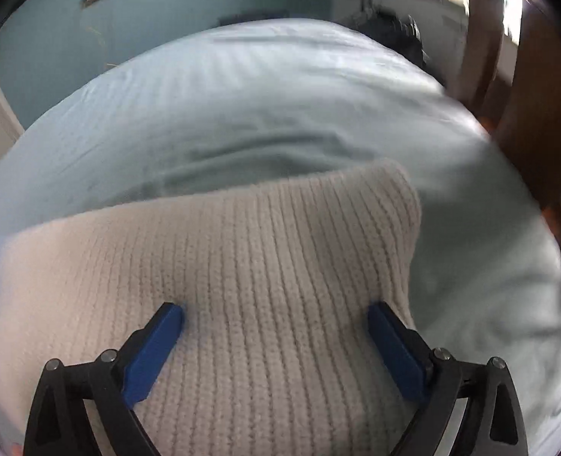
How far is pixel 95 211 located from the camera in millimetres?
139

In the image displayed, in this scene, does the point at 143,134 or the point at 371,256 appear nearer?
the point at 371,256

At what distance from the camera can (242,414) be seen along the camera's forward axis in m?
0.07

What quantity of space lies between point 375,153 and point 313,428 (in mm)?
177

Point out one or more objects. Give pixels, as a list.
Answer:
- brown wooden post (533, 97)

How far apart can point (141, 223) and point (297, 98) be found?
0.581ft

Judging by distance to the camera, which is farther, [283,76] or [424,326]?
[283,76]

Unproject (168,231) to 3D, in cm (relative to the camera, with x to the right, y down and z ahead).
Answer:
(-6.6, 0.1, 12.7)

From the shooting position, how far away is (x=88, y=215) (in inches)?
5.34

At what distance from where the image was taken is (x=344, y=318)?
0.10 metres

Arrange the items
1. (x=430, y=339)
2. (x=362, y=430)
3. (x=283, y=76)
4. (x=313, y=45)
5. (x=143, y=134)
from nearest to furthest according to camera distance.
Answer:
(x=362, y=430), (x=430, y=339), (x=143, y=134), (x=283, y=76), (x=313, y=45)

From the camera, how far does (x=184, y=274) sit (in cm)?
11.4

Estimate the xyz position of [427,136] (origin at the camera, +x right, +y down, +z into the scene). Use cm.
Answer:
(13.8, -8.8, 17.6)

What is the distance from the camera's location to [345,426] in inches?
2.65

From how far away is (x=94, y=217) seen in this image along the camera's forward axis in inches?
5.29

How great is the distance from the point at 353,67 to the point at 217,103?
0.646 ft

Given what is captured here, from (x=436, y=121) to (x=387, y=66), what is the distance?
153 mm

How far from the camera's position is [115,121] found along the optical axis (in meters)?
0.21
